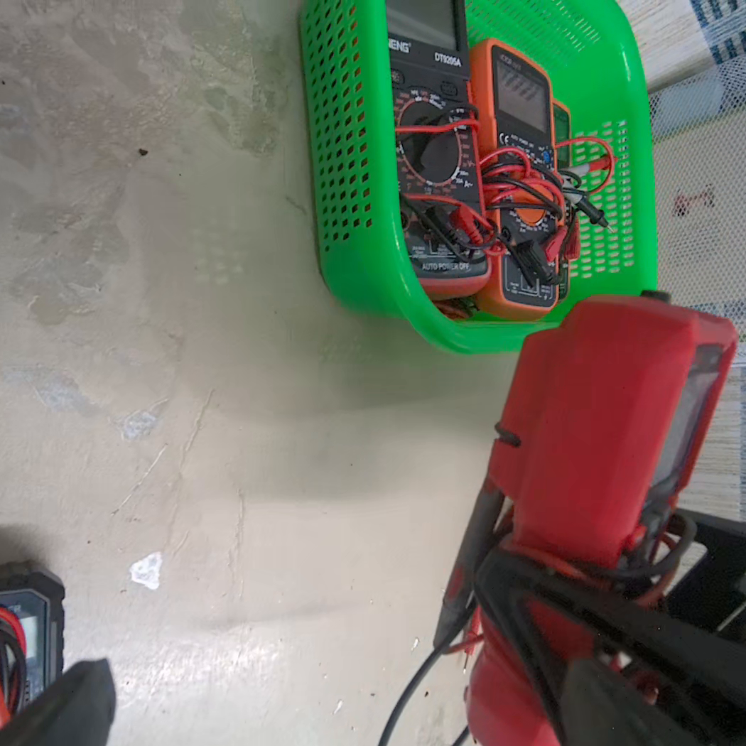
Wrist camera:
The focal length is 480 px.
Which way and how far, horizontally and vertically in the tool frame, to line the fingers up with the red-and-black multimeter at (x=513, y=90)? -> Right: 11.8 cm, then up: 12.6 cm
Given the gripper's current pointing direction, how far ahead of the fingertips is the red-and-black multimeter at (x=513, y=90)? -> About 32.3 cm
